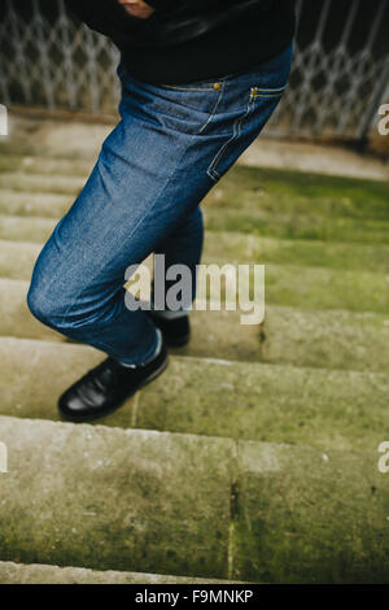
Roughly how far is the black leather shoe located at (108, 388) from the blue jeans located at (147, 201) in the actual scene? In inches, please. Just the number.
19.7
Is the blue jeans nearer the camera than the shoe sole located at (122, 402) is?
yes
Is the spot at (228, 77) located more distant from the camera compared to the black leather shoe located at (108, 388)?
no
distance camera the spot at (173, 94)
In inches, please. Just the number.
35.3
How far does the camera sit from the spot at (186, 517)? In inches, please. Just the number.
42.9
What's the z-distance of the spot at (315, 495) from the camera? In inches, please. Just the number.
44.4
